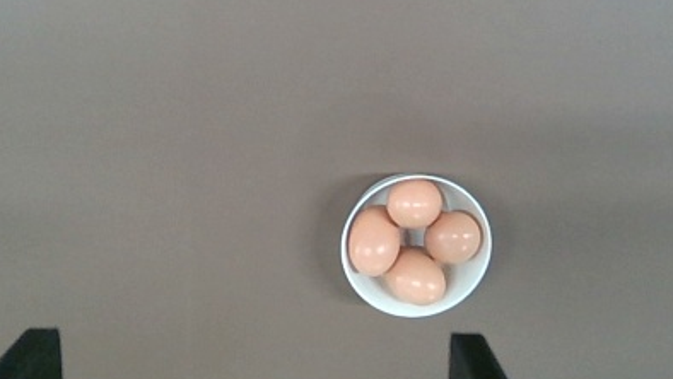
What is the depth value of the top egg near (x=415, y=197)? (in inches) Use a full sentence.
Looking through the camera, the top egg near (x=415, y=197) is about 19.9 inches away.

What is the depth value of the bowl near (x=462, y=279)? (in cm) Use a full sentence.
Along the camera's viewing axis, the bowl near (x=462, y=279) is 54.1 centimetres out.

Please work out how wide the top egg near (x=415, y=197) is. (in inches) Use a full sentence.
A grasp on the top egg near (x=415, y=197) requires a jaw opening of about 1.6 inches.

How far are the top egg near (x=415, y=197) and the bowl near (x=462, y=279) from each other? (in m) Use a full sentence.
Taking depth into account, the top egg near (x=415, y=197) and the bowl near (x=462, y=279) are 0.092 metres apart.

